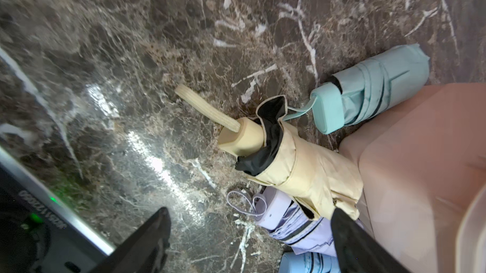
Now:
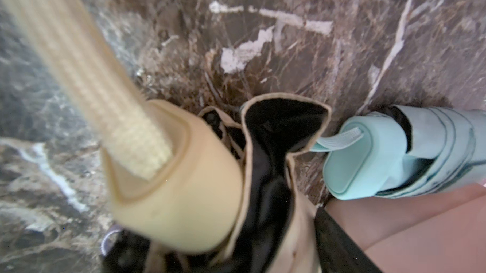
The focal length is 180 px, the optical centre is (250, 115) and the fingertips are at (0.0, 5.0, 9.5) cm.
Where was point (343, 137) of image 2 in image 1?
[309, 103]
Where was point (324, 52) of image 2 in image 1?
[279, 75]
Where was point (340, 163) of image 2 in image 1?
[317, 116]
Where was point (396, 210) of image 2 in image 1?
[376, 127]
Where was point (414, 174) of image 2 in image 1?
[360, 101]
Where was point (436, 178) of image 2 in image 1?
[373, 97]
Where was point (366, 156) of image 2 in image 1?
[322, 105]
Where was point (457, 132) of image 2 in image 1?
[369, 69]
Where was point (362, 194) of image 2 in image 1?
[337, 125]
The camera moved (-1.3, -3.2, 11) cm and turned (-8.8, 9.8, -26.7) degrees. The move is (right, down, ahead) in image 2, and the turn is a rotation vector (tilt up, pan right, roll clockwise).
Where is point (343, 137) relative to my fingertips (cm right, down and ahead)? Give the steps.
Same point in image 1: (309, 103)
Lens distortion: small
Corrected for the turn = (309, 103) rotated by (8.8, -9.8, 26.7) degrees = (283, 97)
Disparity in x = 283 - 343 = -60 px
Pixels from centre = 283 - 250 = 33 px
Depth = (focal length * move right - pixels from centre * move ahead) / disparity = (180 * (-1.3) - 33 * 11) / (-60) = (-234 - 363) / (-60) = -597 / (-60) = 9.9 cm
Right of the camera = (x - centre x) * depth / focal length = (343 - 250) * 9.9 / 180 = 5.1 cm
Down from the camera = (y - centre y) * depth / focal length = (137 - 115) * 9.9 / 180 = 1.2 cm
From the fingertips = (right, down, depth) - fingertips = (5.1, 1.2, 9.9) - (0.0, 5.0, 9.5) = (5.1, -3.8, 0.4) cm
Between the fingers? no
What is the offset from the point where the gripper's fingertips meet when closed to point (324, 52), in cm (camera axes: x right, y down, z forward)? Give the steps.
Same point in image 1: (279, 75)
Lens distortion: small
Corrected for the turn = (279, 75) rotated by (8.8, -9.8, 26.7) degrees = (271, 58)
Disparity in x = 271 - 324 = -53 px
Pixels from centre = 271 - 250 = 21 px
Depth = (focal length * move right - pixels from centre * move ahead) / disparity = (180 * (-1.3) - 21 * 11) / (-53) = (-234 - 231) / (-53) = -465 / (-53) = 8.8 cm
Right of the camera ≈ 3.6 cm
Down from the camera ≈ -2.9 cm
From the fingertips = (right, down, depth) - fingertips = (3.6, -2.9, 8.8) - (0.0, 5.0, 9.5) = (3.6, -7.9, -0.7) cm
Between the fingers? no
